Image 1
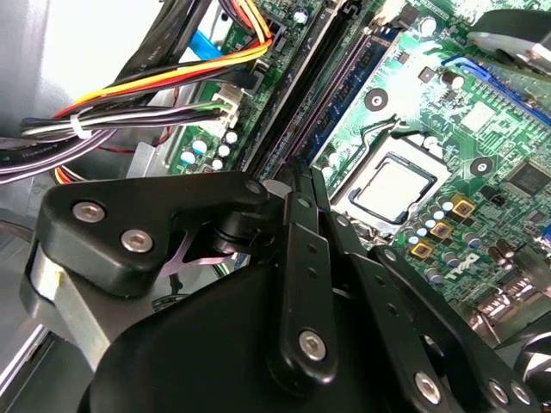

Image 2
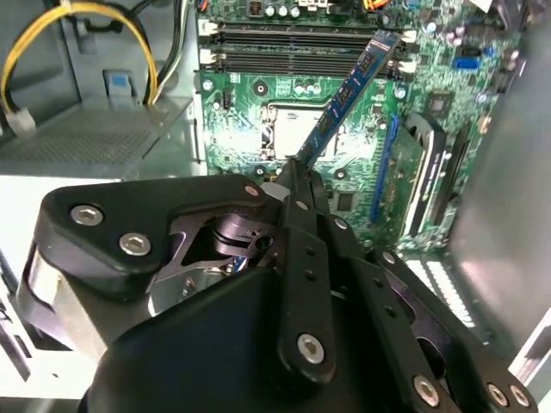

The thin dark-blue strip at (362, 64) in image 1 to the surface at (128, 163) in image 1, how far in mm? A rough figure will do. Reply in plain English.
From the thin dark-blue strip at (362, 64) in image 1 to the surface at (128, 163) in image 1 it is 148mm.
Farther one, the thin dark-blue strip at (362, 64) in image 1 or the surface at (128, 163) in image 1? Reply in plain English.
Comparing the thin dark-blue strip at (362, 64) in image 1 with the surface at (128, 163) in image 1, the object at greater depth is the surface at (128, 163) in image 1.
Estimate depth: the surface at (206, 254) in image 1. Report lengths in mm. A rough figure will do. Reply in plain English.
The distance from the camera to the surface at (206, 254) in image 1 is 114mm.
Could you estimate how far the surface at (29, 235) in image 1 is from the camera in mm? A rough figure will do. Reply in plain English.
The surface at (29, 235) in image 1 sits 146mm from the camera.
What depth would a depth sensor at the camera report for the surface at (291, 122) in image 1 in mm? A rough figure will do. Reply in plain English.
From the look of it, the surface at (291, 122) in image 1 is 179mm from the camera.
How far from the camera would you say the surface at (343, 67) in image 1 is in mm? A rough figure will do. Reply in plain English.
The distance between the camera and the surface at (343, 67) in image 1 comes out to 164mm.
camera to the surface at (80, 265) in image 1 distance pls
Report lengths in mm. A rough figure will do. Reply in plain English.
Measured from the camera, the surface at (80, 265) in image 1 is 71mm away.
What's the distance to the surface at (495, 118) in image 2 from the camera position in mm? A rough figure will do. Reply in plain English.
The surface at (495, 118) in image 2 lies at roughly 283mm from the camera.
